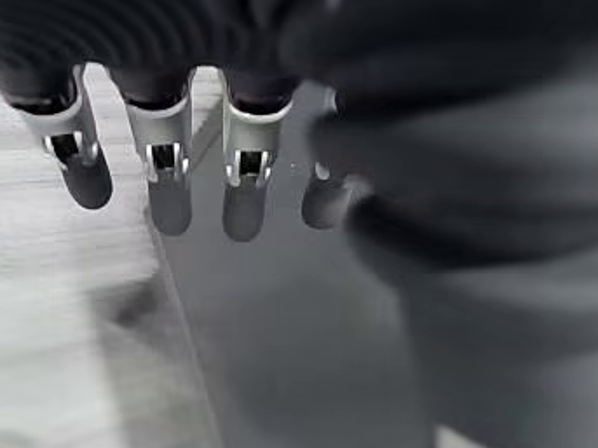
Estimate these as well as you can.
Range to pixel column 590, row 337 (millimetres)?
66 millimetres.
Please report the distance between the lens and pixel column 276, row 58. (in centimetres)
8.5 centimetres.
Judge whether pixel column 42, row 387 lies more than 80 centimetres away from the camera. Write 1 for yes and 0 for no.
0
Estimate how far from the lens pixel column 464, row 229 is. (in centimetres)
6.8 centimetres.
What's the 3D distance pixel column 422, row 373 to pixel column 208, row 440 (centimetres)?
65.6 centimetres.
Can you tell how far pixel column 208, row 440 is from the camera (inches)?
26.5 inches.
